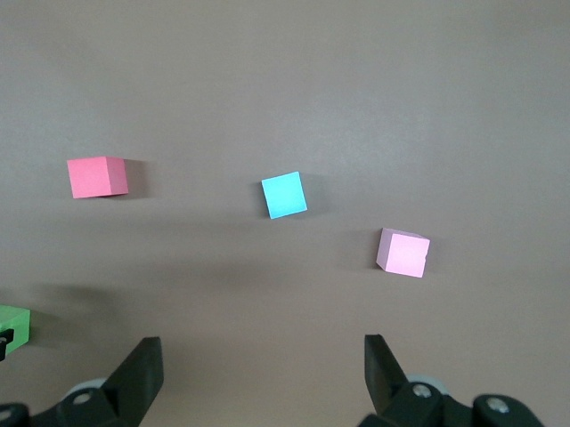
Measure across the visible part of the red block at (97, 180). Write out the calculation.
Physical span: about 6.0 cm
Edges: (96, 156), (99, 196)
Span in the image = sqrt((99 - 96)^2 + (196 - 156)^2) = 40 px
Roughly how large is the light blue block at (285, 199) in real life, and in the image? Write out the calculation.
Physical span: about 5.9 cm
Edges: (279, 176), (289, 214)
Span in the image = sqrt((289 - 279)^2 + (214 - 176)^2) = 39 px
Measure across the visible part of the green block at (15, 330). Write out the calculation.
Physical span: about 7.0 cm
Edges: (15, 307), (15, 349)
Span in the image = 349 - 307 = 42 px
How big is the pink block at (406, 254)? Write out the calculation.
Physical span: about 7.5 cm
Edges: (378, 248), (425, 258)
Span in the image = sqrt((425 - 378)^2 + (258 - 248)^2) = 48 px
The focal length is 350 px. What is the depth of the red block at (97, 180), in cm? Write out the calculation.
Depth = focal length * physical span / span in the image = 350 * 6.0 / 40 = 52.5 cm
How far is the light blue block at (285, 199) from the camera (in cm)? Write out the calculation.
Depth = focal length * physical span / span in the image = 350 * 5.9 / 39 = 52.9 cm
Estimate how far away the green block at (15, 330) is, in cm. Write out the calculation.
Depth = focal length * physical span / span in the image = 350 * 7.0 / 42 = 58.3 cm
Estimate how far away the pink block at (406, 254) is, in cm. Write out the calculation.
Depth = focal length * physical span / span in the image = 350 * 7.5 / 48 = 54.7 cm
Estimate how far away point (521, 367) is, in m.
0.615
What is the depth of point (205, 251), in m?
0.593
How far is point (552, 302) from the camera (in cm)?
60.1
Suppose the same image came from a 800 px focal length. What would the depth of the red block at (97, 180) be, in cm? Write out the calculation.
Depth = focal length * physical span / span in the image = 800 * 6.0 / 40 = 120.0 cm
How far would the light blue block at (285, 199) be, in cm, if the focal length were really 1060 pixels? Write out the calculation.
Depth = focal length * physical span / span in the image = 1060 * 5.9 / 39 = 160.4 cm
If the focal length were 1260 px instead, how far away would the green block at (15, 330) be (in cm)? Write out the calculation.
Depth = focal length * physical span / span in the image = 1260 * 7.0 / 42 = 210.0 cm
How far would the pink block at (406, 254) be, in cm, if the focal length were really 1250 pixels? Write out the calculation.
Depth = focal length * physical span / span in the image = 1250 * 7.5 / 48 = 195.3 cm
